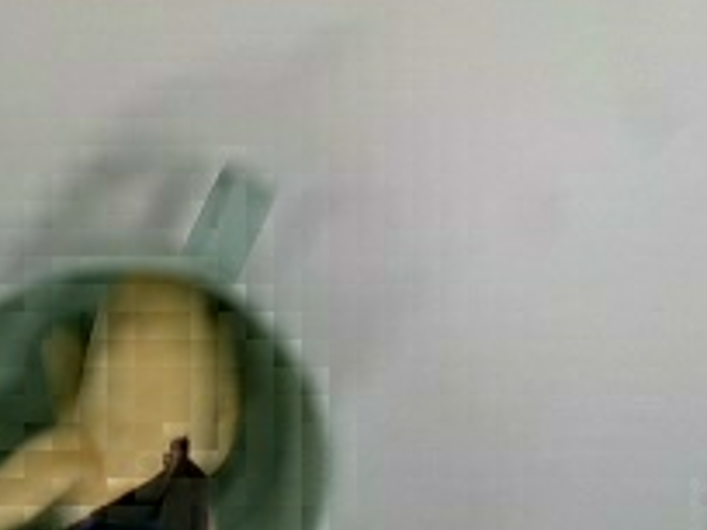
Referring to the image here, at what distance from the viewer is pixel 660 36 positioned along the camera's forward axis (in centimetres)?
37.0

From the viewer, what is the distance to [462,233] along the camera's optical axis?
1.189ft

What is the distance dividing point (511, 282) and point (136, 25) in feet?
0.50

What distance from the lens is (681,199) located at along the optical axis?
0.36 meters

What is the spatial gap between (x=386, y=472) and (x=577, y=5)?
0.17 meters

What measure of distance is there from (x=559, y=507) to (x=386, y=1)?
177 mm

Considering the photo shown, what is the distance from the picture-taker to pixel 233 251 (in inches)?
14.02

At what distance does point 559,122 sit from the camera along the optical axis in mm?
366

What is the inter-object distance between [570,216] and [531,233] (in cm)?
1.4

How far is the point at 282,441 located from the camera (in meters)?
0.35

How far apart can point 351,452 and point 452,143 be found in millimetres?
109

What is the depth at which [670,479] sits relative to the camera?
0.35 m

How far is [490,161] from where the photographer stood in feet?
1.20

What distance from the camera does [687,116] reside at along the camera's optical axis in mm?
367

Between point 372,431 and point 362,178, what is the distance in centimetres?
8.5

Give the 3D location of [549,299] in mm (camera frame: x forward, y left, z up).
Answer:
(360, -64, -12)

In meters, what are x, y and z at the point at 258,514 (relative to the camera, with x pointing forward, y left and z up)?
(0.351, 0.032, -0.083)

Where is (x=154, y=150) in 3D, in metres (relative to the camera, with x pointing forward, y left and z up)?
(0.358, 0.067, 0.039)
